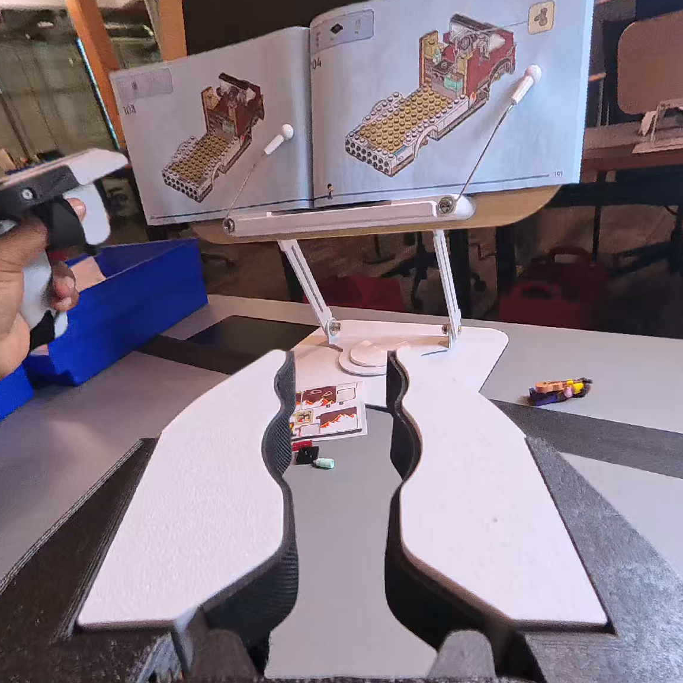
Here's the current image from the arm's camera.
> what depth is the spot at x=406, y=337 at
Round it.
20 inches
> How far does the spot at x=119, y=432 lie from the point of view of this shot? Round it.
18 inches
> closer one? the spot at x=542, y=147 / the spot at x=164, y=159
The spot at x=542, y=147
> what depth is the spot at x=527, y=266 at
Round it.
82 inches
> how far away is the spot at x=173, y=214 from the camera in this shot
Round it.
18 inches
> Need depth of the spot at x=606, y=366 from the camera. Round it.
16 inches
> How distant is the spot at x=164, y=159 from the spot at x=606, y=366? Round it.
17 inches
